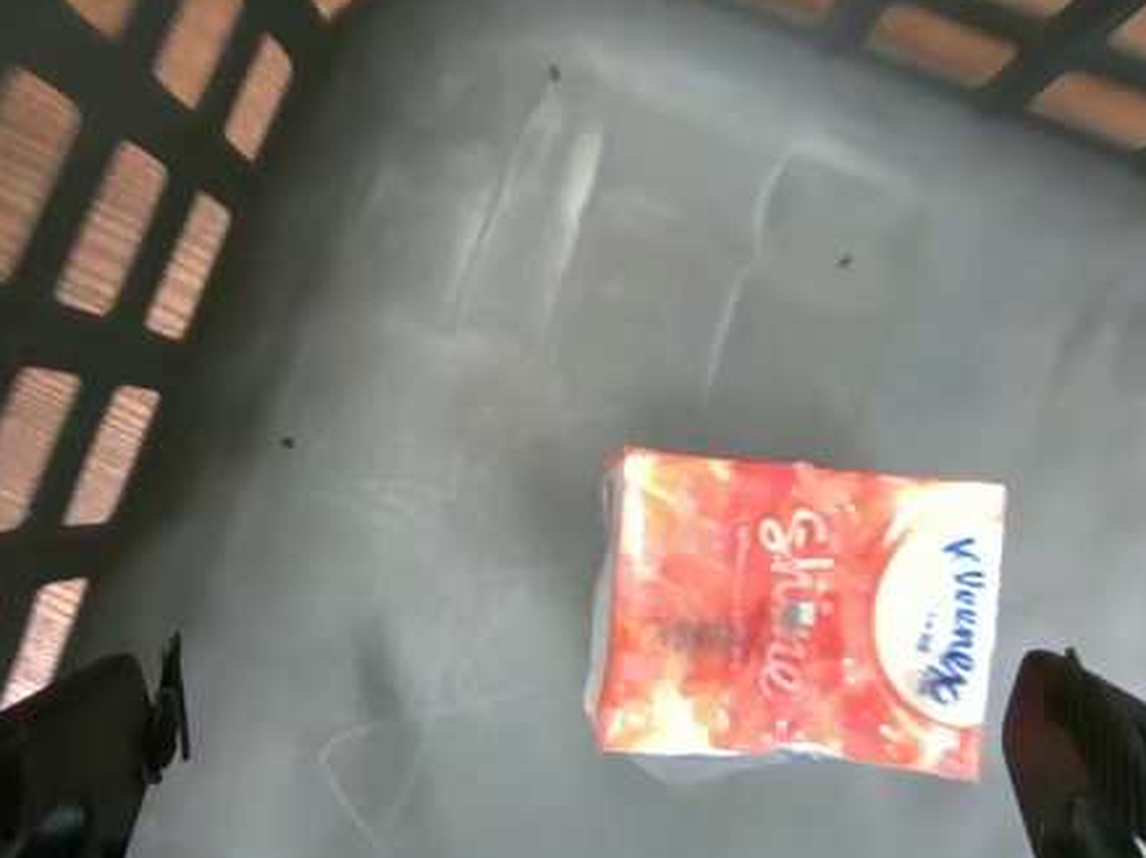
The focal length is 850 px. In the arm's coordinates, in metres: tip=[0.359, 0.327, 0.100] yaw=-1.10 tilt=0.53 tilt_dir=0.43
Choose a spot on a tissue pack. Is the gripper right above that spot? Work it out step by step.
Tissue pack: pixel (798, 612)
Going straight down, the gripper lands at: (567, 590)
Error right in the image ≈ 0.039 m
Error up in the image ≈ 0.002 m
Image right, in the arm's axes = (cos(yaw), sin(yaw)) = (cos(-1.10), sin(-1.10)) = (0.454, -0.891)
Image up, in the arm's axes = (-sin(yaw), cos(yaw)) = (0.891, 0.454)
Move = error right × image right + error up × image up = 0.039 × (0.454, -0.891) + 0.002 × (0.891, 0.454) = (0.019, -0.034) m
New position = tip + move = (0.359, 0.327) + (0.019, -0.034) = (0.378, 0.293) m
Distance to move = √(0.019² + (-0.034)²) = 0.039 m
Lined up (within 0.02 m)? 0.039 ≥ 0.02, so no
